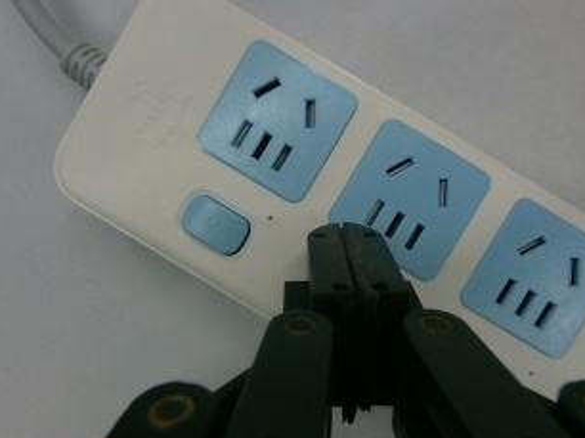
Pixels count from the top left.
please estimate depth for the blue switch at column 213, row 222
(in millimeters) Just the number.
117

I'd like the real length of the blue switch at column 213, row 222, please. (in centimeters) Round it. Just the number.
2

